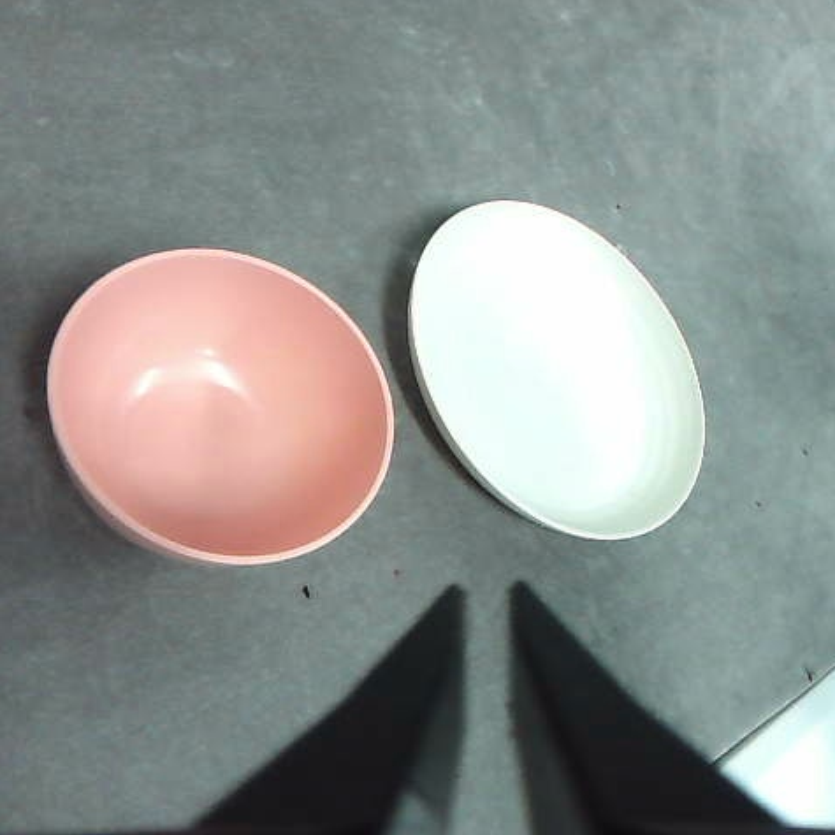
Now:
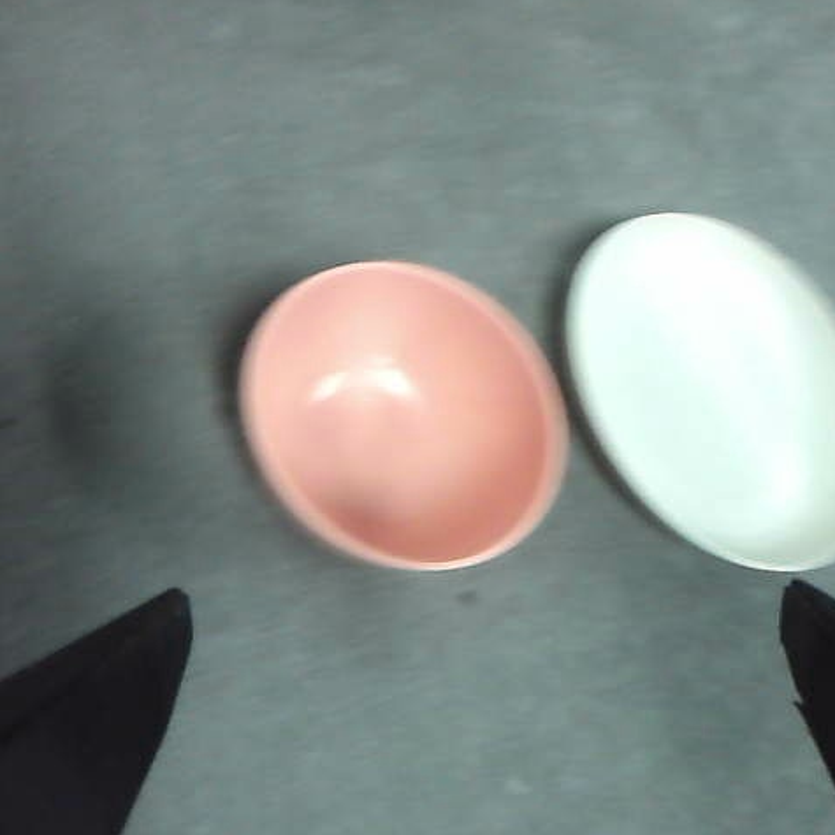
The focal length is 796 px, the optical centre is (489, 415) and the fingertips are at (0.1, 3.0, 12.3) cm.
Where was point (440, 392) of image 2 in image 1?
[272, 383]
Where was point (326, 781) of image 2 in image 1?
[154, 792]
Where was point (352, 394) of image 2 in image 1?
[174, 388]
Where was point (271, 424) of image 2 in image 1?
[81, 424]
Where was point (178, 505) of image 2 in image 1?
out of view
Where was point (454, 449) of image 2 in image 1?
[288, 440]
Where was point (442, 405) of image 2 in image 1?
[274, 396]
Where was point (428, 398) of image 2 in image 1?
[259, 389]
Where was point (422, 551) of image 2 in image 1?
[251, 545]
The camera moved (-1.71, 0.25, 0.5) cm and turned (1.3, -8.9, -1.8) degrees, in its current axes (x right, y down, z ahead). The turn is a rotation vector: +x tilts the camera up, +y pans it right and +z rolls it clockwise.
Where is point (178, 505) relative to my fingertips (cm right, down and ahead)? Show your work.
Match in image 1: out of view, so can't triangulate
Estimated depth ≈ 29.6 cm
Right of the camera = (x − centre x) × depth ÷ focal length = (178 − 489) × 29.6 ÷ 796 = -11.6 cm
Down from the camera = (y − centre y) × depth ÷ focal length = (505 − 415) × 29.6 ÷ 796 = 3.3 cm
Offset = (right, down, depth) − fingertips = (-11.6, 3.3, 29.6) − (0.1, 3.0, 12.3) = (-11.7, 0.3, 17.3) cm
Would closing now pinch that exact spot? no
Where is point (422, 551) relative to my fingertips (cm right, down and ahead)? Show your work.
Match in image 1: (251, 545)
Lens distortion: small
Corrected for the turn = (251, 545) rotated by (-1.3, 8.9, 1.8) degrees = (376, 554)
Shift in x = 376 − 422 = -46 px
Pixels from centre = 376 − 489 = -113 px
Depth = (focal length × move right − pixels from centre × move ahead) ÷ shift = (796 × (-1.71) − (-113) × 0.5) ÷ (-46) = (-1361.16 − (-56.5)) ÷ (-46) = -1304.66 ÷ (-46) = 28.4 cm
Right of the camera = (x − centre x) × depth ÷ focal length = (422 − 489) × 28.4 ÷ 796 = -2.4 cm
Down from the camera = (y − centre y) × depth ÷ focal length = (551 − 415) × 28.4 ÷ 796 = 4.9 cm
Offset = (right, down, depth) − fingertips = (-2.4, 4.9, 28.4) − (0.1, 3.0, 12.3) = (-2.5, 1.9, 16.1) cm
Would closing now pinch that exact spot? no
